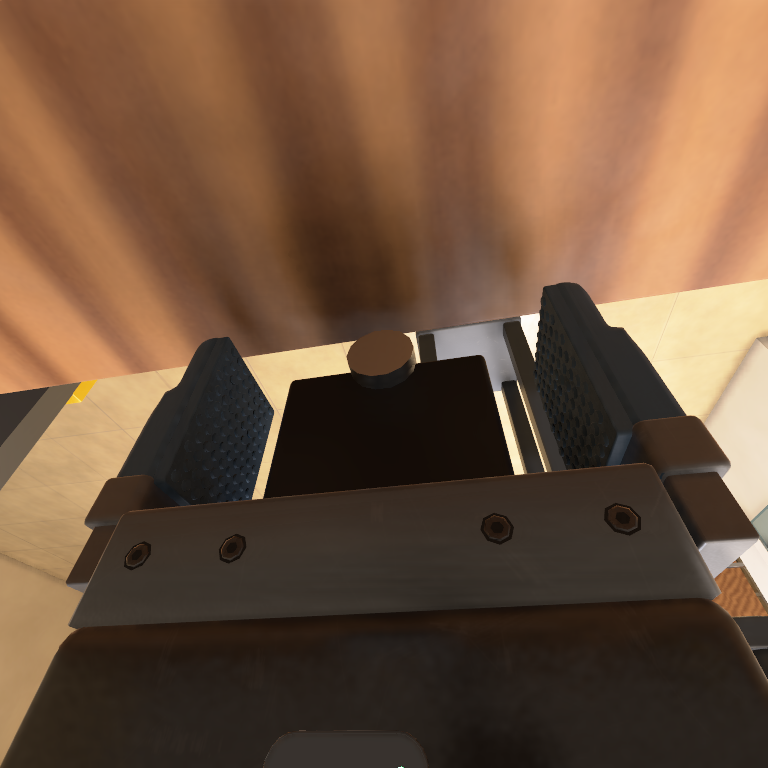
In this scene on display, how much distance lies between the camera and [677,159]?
0.341ft

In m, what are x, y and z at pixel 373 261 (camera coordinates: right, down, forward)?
(-0.003, -0.039, 0.125)

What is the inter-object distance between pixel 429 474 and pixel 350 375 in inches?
1.66

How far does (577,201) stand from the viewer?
0.112 metres

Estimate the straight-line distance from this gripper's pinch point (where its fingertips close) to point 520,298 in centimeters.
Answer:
5.0

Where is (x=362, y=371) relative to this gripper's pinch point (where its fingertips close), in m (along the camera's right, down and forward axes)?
(-0.008, 0.005, -0.020)

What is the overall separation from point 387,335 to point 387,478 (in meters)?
0.046

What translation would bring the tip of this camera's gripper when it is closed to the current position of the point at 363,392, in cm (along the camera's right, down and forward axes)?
(-0.7, 1.1, -1.8)

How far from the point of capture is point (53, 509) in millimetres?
2097

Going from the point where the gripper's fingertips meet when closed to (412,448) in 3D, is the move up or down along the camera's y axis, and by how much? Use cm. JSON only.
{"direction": "down", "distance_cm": 2.4}

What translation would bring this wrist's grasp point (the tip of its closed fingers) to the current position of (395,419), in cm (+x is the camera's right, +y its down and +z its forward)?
(0.2, 1.8, -2.7)

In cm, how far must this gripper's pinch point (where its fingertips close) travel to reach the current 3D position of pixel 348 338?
2.4

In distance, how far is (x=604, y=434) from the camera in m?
0.080

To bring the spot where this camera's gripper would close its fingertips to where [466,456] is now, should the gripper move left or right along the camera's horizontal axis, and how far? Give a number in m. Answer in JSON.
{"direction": "right", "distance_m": 0.018}

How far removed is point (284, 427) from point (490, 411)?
56 millimetres

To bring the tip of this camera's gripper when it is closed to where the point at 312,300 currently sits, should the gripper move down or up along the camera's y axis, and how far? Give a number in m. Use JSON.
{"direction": "up", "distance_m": 0.020}

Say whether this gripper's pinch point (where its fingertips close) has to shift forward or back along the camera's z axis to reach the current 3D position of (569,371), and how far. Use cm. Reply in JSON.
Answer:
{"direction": "back", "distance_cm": 3.5}

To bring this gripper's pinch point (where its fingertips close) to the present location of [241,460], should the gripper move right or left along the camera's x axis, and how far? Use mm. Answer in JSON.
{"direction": "left", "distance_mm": 46}

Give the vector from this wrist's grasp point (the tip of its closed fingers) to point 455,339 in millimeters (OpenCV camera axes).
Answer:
(117, -65, 524)

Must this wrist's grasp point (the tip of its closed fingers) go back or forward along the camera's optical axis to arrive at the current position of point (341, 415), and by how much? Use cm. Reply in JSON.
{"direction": "back", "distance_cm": 2.3}
